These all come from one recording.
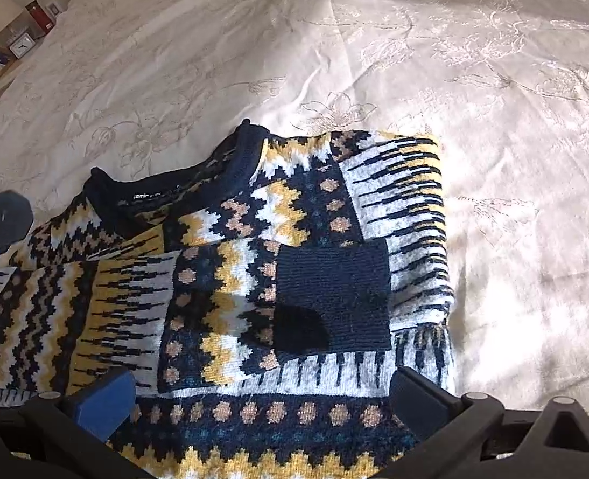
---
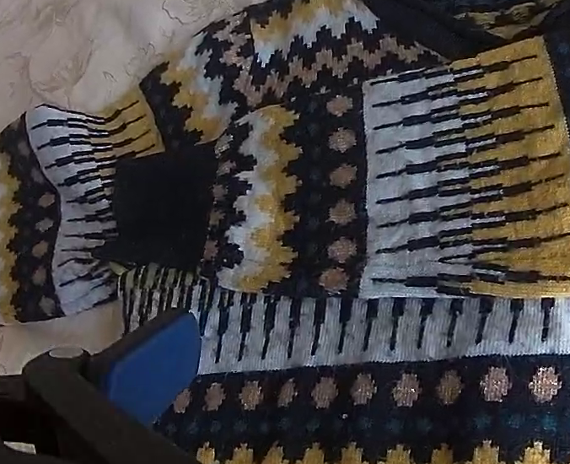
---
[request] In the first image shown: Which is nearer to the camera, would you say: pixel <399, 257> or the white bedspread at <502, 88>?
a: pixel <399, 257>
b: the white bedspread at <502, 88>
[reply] a
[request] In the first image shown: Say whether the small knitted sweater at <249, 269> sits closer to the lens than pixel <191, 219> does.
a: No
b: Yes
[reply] b
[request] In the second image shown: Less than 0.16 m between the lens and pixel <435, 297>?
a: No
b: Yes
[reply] a
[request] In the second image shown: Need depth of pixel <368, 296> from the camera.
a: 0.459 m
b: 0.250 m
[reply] b
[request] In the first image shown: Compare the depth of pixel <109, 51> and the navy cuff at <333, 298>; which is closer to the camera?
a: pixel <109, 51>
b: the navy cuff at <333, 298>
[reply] b
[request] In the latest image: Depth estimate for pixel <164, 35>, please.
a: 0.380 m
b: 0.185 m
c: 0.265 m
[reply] a
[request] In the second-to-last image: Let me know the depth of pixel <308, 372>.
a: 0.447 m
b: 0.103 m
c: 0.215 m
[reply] c
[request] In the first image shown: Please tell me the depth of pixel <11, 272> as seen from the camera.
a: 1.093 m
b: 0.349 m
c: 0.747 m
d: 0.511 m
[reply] b
